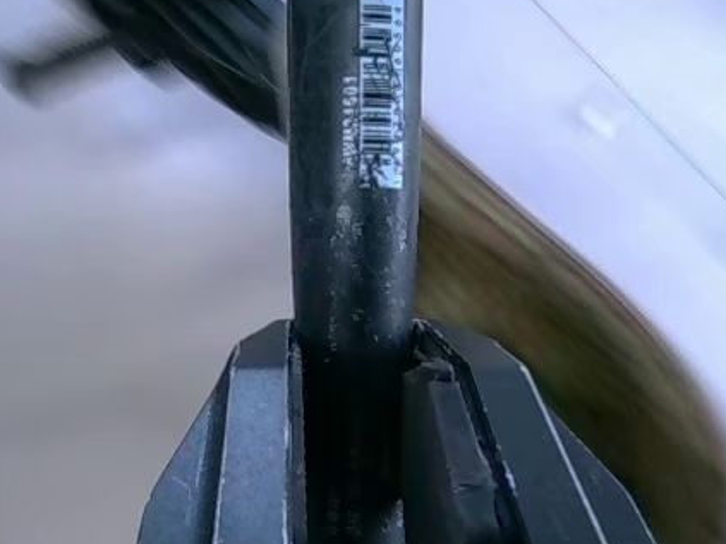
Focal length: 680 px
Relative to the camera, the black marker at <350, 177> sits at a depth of eighty-eight millimetres.
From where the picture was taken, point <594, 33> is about three hundred sixty-two millimetres away.
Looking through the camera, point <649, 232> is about two hundred eighty-nine millimetres away.
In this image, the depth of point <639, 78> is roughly three hundred forty-five millimetres.
